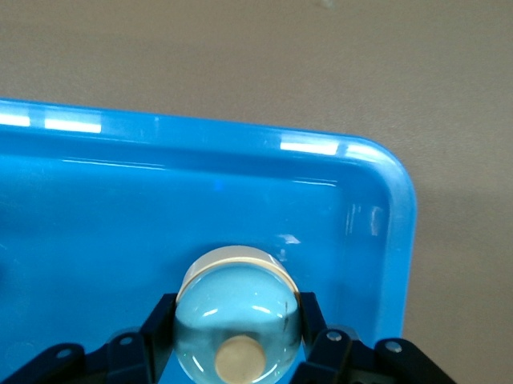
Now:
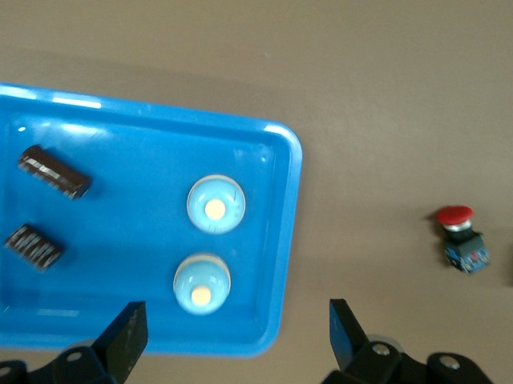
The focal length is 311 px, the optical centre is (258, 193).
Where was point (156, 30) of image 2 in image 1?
out of view
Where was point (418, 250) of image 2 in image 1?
out of view
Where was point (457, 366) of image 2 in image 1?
on the gripper
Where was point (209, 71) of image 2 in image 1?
[212, 41]
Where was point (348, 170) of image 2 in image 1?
[486, 222]
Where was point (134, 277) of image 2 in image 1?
out of view
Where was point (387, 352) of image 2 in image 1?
on the gripper
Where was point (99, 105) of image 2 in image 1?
out of view
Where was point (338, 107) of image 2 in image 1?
[465, 102]
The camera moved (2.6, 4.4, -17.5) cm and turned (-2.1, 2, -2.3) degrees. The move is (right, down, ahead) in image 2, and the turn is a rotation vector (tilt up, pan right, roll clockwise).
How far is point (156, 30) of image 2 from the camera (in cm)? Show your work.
Same point in image 1: out of view, so can't triangulate
Depth by eye: about 32.7 cm
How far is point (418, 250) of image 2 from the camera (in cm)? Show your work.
Same point in image 1: out of view, so can't triangulate
Depth by eye: about 39.4 cm
